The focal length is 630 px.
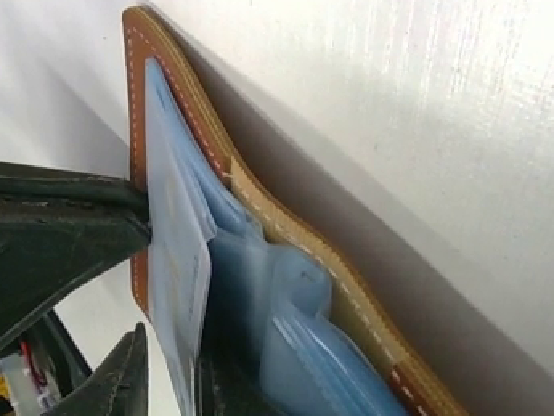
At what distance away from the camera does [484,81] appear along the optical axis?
0.08m

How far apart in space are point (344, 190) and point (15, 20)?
0.592 feet

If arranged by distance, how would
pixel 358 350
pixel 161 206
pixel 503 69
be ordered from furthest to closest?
pixel 161 206 → pixel 358 350 → pixel 503 69

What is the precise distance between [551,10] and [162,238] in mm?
103

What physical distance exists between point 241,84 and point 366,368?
0.185ft

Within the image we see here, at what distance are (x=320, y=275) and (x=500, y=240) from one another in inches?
1.18

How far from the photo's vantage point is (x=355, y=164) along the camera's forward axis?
0.10 meters

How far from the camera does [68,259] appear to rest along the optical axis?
0.16 metres

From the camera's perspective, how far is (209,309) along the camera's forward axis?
0.430 ft

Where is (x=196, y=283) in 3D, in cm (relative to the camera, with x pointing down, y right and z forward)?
(1.6, -1.7, 12.8)

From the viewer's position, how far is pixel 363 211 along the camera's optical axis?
3.99 inches

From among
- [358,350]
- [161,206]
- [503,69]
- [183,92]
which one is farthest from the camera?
[161,206]

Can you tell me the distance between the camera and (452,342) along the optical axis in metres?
0.09

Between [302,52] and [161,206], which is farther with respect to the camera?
[161,206]

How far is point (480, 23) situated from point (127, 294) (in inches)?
6.87

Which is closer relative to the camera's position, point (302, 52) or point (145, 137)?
point (302, 52)

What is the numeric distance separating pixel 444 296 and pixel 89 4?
12.4 centimetres

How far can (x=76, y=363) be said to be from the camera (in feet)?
1.23

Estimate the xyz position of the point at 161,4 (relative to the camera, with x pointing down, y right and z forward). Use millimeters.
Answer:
(-43, -25, 135)

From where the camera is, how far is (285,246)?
0.11 metres

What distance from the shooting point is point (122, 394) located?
0.322 feet

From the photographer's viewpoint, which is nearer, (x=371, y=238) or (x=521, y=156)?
(x=521, y=156)

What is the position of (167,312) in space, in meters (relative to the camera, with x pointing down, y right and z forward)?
(0.026, -0.027, 0.155)
